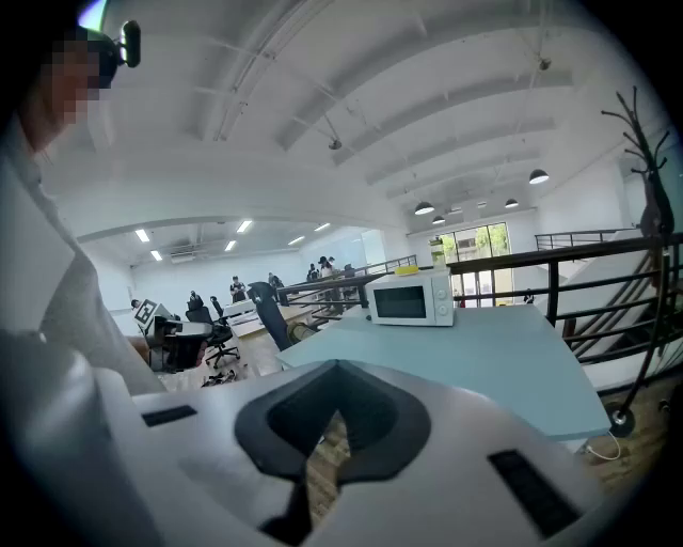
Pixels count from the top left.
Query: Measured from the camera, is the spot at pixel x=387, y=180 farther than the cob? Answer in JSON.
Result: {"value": null}
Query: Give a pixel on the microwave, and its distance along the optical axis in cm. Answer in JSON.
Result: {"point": [411, 300], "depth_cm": 73}
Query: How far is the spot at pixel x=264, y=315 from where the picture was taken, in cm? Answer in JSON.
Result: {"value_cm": 97}
